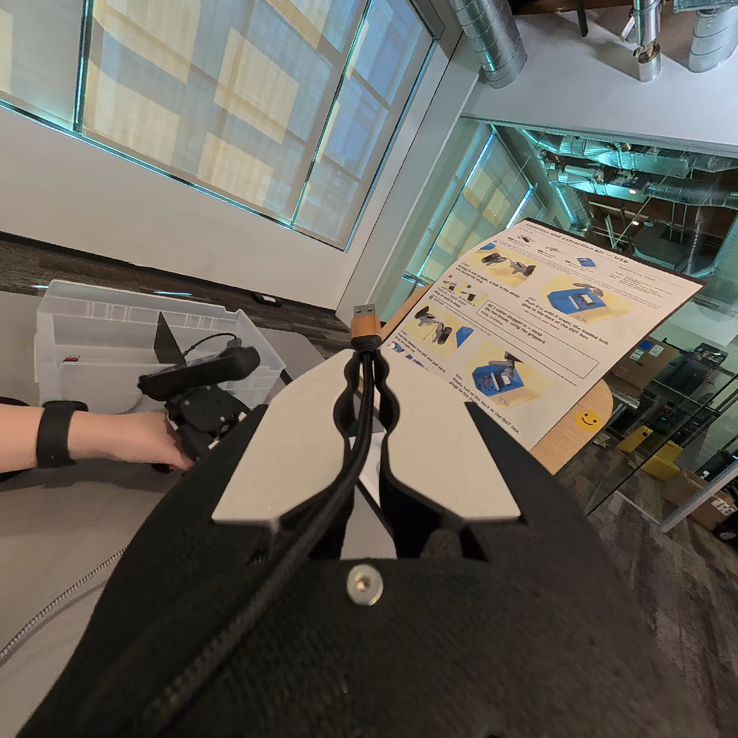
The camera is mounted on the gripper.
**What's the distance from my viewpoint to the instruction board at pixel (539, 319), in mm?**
Estimated at 433 mm.

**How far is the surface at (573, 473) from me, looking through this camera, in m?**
I'd say 3.075 m.

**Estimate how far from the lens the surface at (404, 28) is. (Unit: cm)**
Maybe 266.3 cm.

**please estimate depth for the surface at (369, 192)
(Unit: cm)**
Maybe 331.0 cm.

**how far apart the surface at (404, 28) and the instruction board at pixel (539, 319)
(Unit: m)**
Close to 3.629 m.

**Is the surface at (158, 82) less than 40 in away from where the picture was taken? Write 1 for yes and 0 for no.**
0

